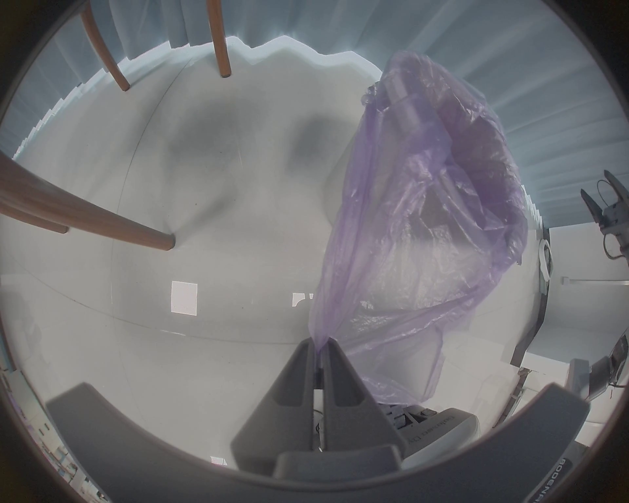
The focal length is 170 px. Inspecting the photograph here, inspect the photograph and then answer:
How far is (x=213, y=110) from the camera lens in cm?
25.7

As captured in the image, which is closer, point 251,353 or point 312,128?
point 251,353

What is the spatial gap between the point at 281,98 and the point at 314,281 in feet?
1.349

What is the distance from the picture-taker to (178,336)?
223 mm

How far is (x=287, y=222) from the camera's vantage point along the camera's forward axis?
286 mm

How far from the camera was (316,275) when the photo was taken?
11.66 inches

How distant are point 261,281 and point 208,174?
21.1 cm

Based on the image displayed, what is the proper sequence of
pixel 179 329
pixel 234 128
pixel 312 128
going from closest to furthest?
pixel 179 329 < pixel 234 128 < pixel 312 128

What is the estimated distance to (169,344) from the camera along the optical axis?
216 mm

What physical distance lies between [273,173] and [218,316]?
0.863ft

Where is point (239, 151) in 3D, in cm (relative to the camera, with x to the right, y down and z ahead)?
(-13.6, -18.4, 26.8)

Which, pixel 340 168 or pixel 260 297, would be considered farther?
pixel 340 168

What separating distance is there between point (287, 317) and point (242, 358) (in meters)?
0.110

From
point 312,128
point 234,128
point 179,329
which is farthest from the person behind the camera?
point 312,128

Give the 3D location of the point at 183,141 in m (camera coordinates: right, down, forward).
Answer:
(-0.253, -0.213, 0.240)

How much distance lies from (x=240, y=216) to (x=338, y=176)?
199 millimetres

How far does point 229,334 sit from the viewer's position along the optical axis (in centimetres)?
24.9

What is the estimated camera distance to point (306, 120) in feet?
1.026

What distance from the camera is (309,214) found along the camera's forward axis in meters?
0.296

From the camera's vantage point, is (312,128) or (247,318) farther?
(312,128)

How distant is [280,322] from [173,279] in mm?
196

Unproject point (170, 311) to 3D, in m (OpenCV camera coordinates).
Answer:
(-0.243, 0.100, 0.223)

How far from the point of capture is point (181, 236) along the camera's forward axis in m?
0.237
